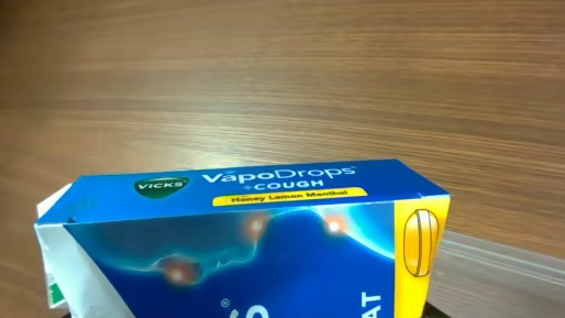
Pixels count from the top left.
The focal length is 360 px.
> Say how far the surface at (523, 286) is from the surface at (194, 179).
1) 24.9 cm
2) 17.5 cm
1)
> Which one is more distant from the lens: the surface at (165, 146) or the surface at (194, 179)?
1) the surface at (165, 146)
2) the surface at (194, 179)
1)
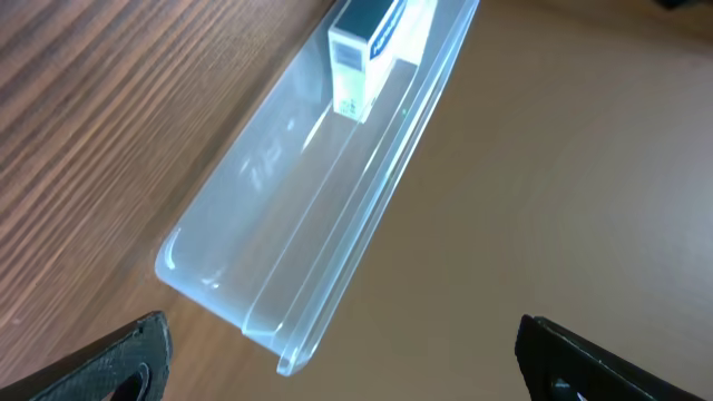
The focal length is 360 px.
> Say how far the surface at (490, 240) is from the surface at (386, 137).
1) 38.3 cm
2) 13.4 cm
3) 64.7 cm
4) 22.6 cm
1)
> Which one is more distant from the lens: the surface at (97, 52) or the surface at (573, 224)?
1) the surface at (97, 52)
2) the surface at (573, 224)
2)
